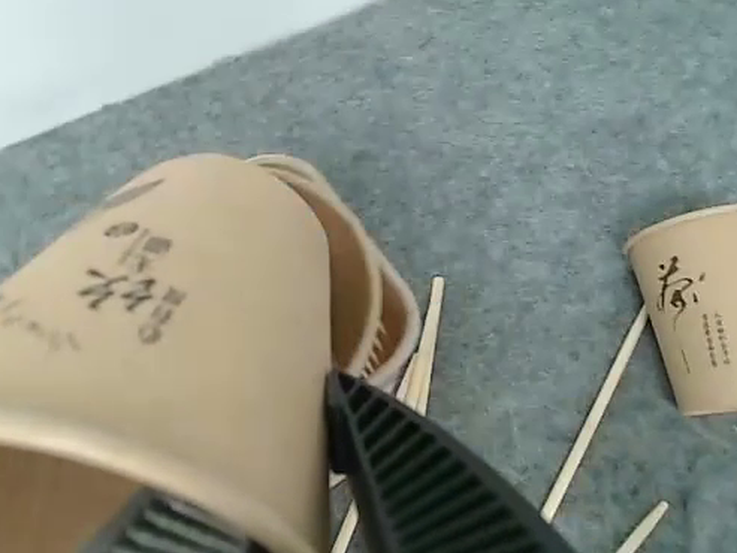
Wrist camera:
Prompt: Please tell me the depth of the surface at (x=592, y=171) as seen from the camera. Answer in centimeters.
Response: 40.6

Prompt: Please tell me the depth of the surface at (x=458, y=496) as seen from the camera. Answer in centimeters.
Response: 9.6

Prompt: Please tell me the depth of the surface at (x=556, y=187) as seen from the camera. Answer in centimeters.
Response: 40.1

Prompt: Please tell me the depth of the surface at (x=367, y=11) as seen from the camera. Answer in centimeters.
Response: 47.0

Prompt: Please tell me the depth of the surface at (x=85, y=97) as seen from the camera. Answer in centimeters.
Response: 41.1

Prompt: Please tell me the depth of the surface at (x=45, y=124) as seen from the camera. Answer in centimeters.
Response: 41.2

